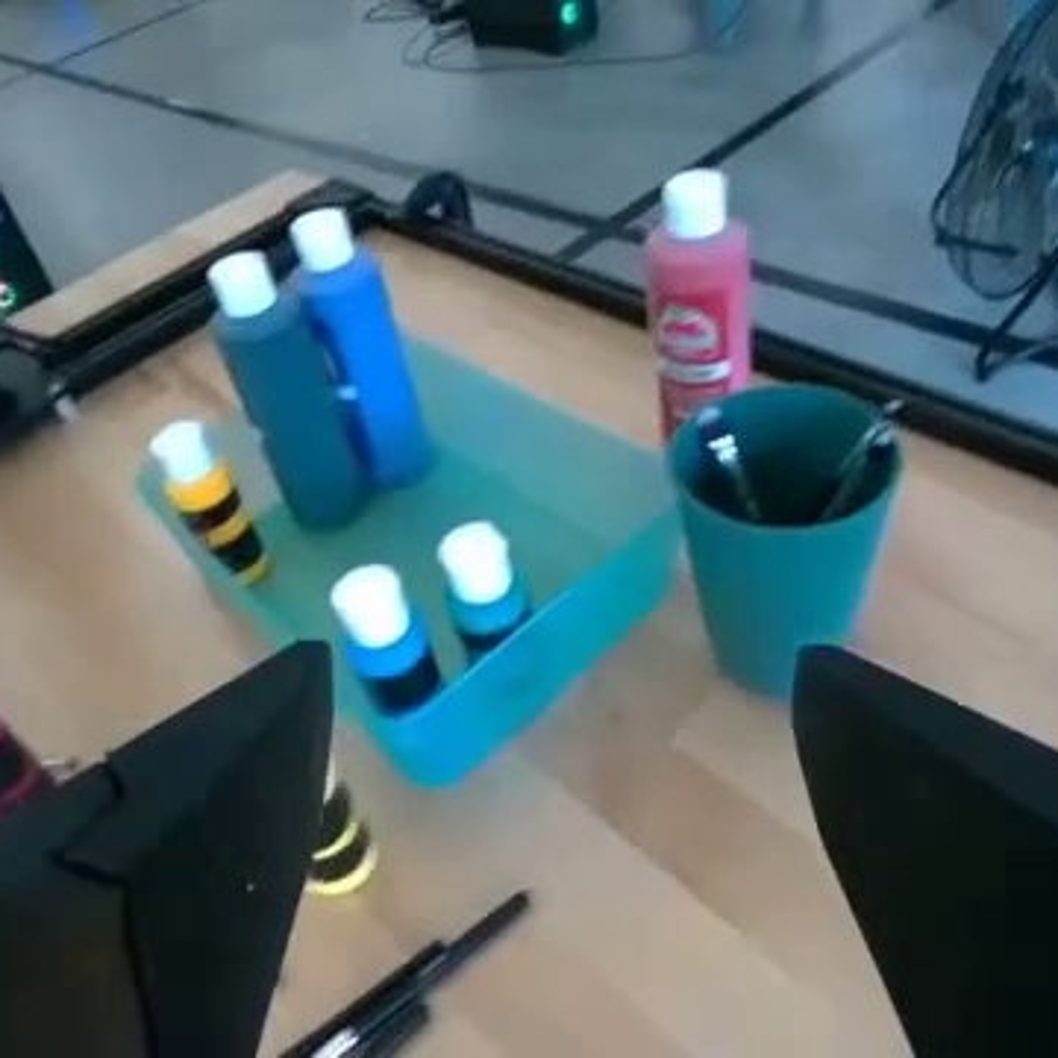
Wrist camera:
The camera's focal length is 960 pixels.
- A person stands in front of the camera, facing it. Which of their hands, right or left, is farther from the red bottle @ column 700, row 239?
A: left
B: right
- B
- If the white-capped blue bottle @ column 492, row 603 were shoved sideways into the red bottle @ column 700, row 239, which side of the white-capped blue bottle @ column 492, row 603 would take the hit, right or left, as the camera sees it?
A: right
B: left
- A
- After a quarter turn clockwise of the image, which of the red bottle @ column 700, row 239 or the white-capped blue bottle @ column 492, row 603 lies closer to the left edge?
A: the red bottle
B: the white-capped blue bottle
- B
- If you swept your eyes down from the top edge of the picture, which of the red bottle @ column 700, row 239 or the white-capped blue bottle @ column 492, row 603 would you come to first?
A: the red bottle
B: the white-capped blue bottle
- A
